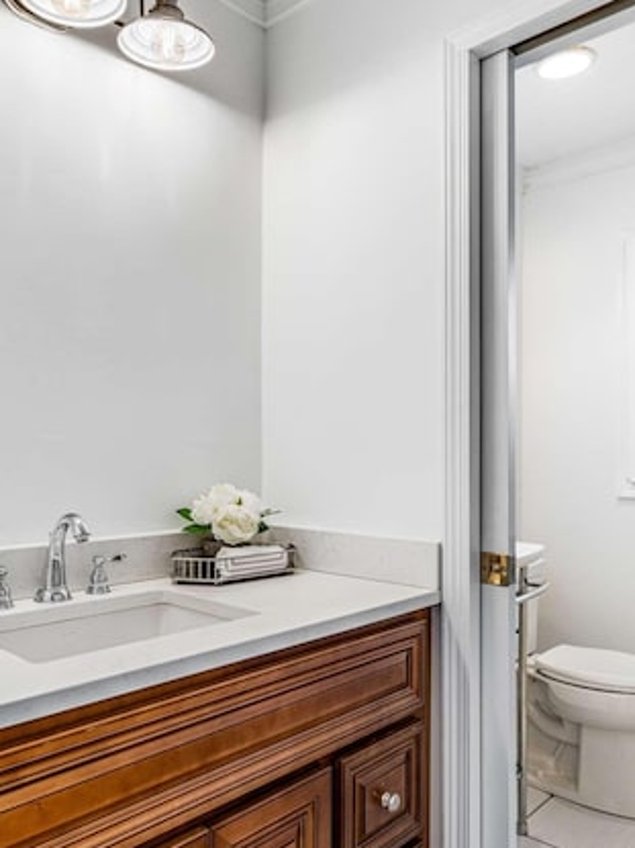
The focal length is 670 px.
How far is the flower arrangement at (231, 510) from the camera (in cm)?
155.4
